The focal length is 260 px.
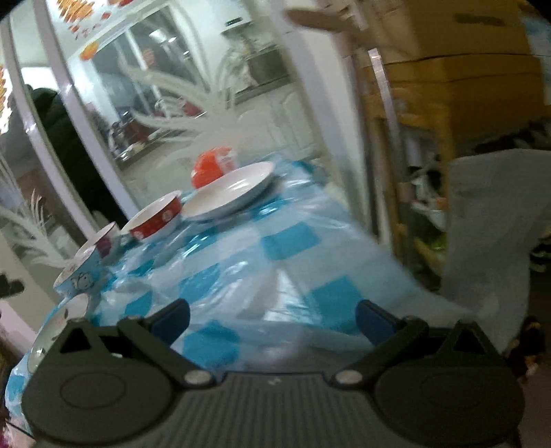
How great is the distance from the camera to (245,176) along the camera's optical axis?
46.2 cm

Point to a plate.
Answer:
[230,193]

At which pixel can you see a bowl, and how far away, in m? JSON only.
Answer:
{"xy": [156, 221], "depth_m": 0.375}

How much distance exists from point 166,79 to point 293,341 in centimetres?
67.2

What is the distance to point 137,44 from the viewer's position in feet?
1.48

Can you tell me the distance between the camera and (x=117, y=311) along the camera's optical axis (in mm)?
281

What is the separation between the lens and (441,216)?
0.36 m

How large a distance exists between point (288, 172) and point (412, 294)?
0.31 metres

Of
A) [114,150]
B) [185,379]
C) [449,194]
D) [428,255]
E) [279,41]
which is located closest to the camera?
[185,379]

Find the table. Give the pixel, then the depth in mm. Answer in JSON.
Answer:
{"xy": [275, 248], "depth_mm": 254}

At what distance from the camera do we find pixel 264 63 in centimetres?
54.6

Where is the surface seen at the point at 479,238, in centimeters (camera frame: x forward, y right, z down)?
(28.9, 30.0, -0.3)

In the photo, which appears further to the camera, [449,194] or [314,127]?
[314,127]

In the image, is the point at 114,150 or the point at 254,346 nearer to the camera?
the point at 254,346

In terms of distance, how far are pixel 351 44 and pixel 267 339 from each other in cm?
34.1

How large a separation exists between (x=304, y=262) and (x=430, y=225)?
0.39 m

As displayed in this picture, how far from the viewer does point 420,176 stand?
390 mm

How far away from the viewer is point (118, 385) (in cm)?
4.5

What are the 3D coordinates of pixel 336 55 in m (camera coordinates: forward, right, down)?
(0.387, 0.116, -0.353)

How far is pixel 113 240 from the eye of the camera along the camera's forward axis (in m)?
0.44
